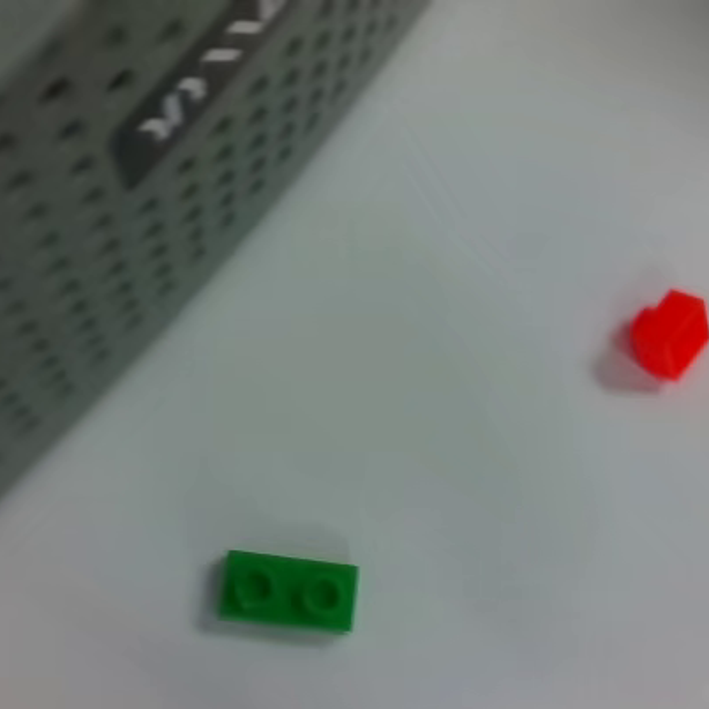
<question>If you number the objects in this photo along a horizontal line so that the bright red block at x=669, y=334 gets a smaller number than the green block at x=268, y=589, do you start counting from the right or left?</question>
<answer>right</answer>
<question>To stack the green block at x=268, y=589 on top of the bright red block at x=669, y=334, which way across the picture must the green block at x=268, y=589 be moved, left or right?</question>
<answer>right</answer>
